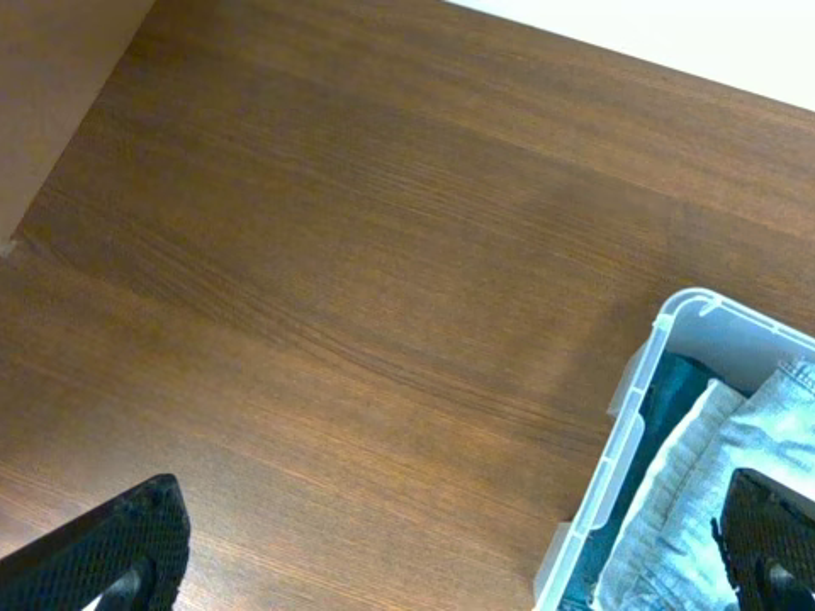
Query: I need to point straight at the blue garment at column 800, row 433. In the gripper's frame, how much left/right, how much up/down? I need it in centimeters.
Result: right by 23.2 cm, then down by 17.1 cm
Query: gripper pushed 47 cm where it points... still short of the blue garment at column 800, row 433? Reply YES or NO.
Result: NO
